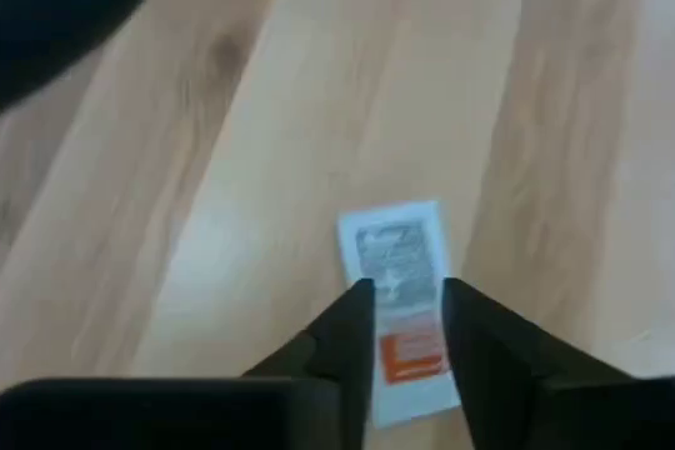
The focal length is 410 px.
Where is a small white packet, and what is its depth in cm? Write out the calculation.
Pixel: (389, 236)
Edge pixels: (386, 208), (422, 416)
Span in pixels = sqrt((422 - 386)^2 + (416 - 208)^2) = 211 px
Real span ≈ 6.6 cm
Depth = focal length * real span / span in pixels = 410 * 6.6 / 211 = 12.8 cm
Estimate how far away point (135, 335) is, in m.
0.118
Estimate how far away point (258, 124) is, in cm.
13.4
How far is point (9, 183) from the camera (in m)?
0.121
